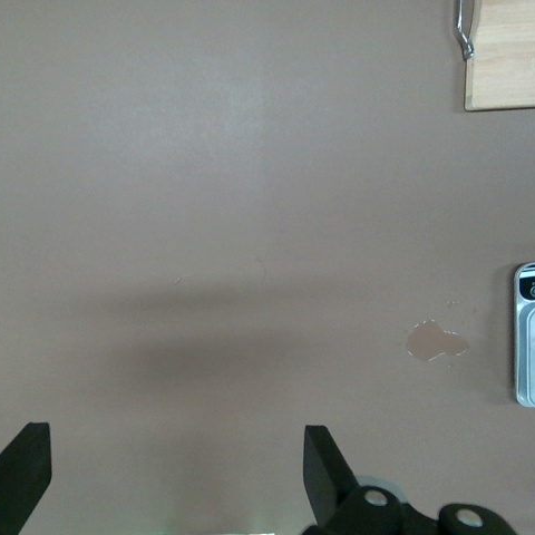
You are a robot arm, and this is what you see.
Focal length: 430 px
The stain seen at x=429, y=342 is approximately 5 cm in width.
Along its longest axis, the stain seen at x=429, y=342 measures 7 cm.
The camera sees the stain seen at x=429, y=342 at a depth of 60 cm.
